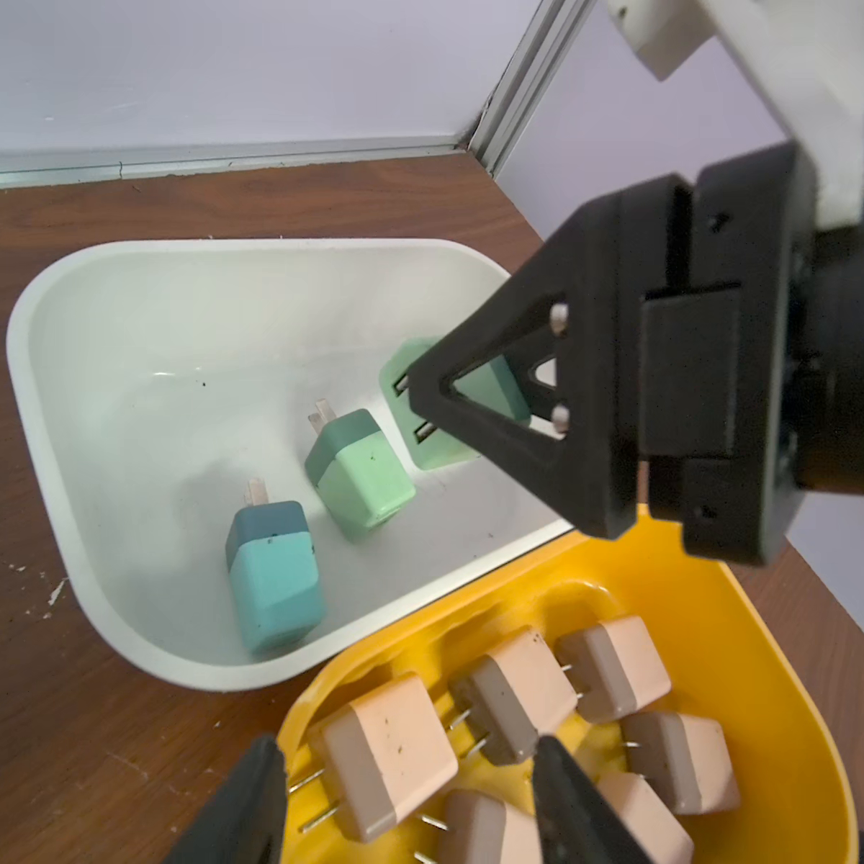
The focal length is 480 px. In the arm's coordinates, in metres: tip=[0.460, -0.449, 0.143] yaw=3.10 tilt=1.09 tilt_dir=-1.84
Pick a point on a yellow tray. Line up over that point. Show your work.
Yellow tray: at (755, 635)
Where the gripper would land: (278, 775)
Offset right in the image ≈ 0.212 m
Offset up in the image ≈ 0.057 m
Image right, in the arm's axes = (cos(yaw), sin(yaw)) = (cos(3.10), sin(3.10)) = (-0.999, 0.042)
Image up, in the arm's axes = (-sin(yaw), cos(yaw)) = (-0.042, -0.999)
Move = offset right × image right + offset up × image up = 0.212 × (-0.999, 0.042) + 0.057 × (-0.042, -0.999) = (-0.214, -0.048) m
Target = tip + move = (0.460, -0.449) + (-0.214, -0.048) = (0.246, -0.497) m
Distance to move = √((-0.214)² + (-0.048)²) = 0.219 m
Lined up before moving (within 0.02 m)? 0.219 ≥ 0.02, so no
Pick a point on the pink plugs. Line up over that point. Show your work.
Pink plugs: at (387, 748)
Where the gripper would land: (278, 775)
Offset right in the image ≈ 0.032 m
Offset up in the image ≈ 0.007 m
Image right, in the arm's axes = (cos(yaw), sin(yaw)) = (cos(3.10), sin(3.10)) = (-0.999, 0.042)
Image up, in the arm's axes = (-sin(yaw), cos(yaw)) = (-0.042, -0.999)
Move = offset right × image right + offset up × image up = 0.032 × (-0.999, 0.042) + 0.007 × (-0.042, -0.999) = (-0.032, -0.006) m
Target = tip + move = (0.460, -0.449) + (-0.032, -0.006) = (0.428, -0.455) m
Distance to move = √((-0.032)² + (-0.006)²) = 0.033 m
Lined up before moving (within 0.02 m)? 0.033 ≥ 0.02, so no
